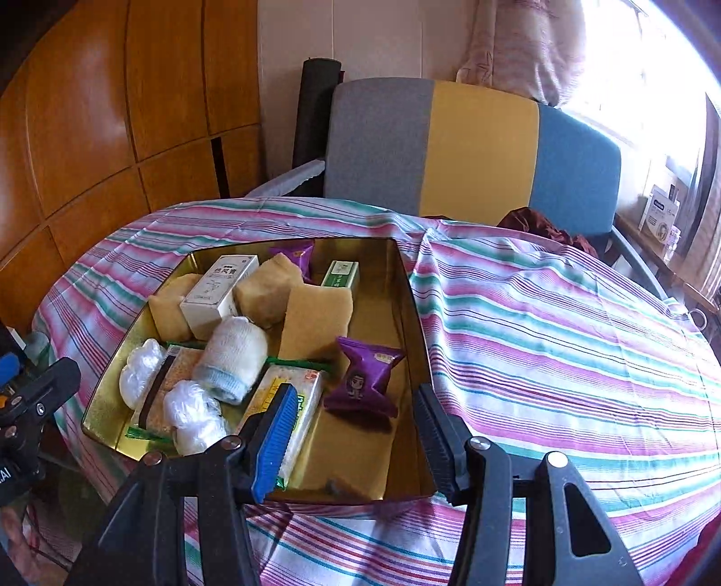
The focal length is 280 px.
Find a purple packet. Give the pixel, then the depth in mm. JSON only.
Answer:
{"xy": [362, 381], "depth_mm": 192}

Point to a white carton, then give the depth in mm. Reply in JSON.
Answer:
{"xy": [216, 289], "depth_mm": 254}

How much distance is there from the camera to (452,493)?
6.2 centimetres

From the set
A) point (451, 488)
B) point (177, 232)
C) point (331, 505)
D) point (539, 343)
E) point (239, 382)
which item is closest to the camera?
point (451, 488)

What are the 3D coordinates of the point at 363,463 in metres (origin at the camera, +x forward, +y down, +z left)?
(0.181, 0.108, -0.007)

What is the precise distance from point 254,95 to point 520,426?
156.2 cm

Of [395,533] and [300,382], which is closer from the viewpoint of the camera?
[395,533]

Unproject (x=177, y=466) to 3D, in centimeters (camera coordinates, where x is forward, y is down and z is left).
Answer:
(6.4, 4.7, 5.5)

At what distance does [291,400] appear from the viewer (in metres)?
0.11

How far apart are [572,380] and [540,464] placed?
244mm

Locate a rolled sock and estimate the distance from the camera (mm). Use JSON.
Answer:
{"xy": [232, 356], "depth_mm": 197}

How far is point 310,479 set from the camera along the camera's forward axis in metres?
0.17

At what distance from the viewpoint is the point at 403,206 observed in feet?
3.00

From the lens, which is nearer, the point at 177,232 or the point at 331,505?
the point at 331,505

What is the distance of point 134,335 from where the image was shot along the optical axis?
0.21 metres

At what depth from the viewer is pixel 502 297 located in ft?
1.03

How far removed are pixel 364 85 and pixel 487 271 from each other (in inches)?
34.62

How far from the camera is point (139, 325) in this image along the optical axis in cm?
22.3

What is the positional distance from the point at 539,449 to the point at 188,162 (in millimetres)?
1262

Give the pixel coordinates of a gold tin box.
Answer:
[407,316]

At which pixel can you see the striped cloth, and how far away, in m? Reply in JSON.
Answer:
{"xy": [563, 338], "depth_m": 0.271}

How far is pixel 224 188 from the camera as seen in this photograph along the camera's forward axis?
3.485 feet
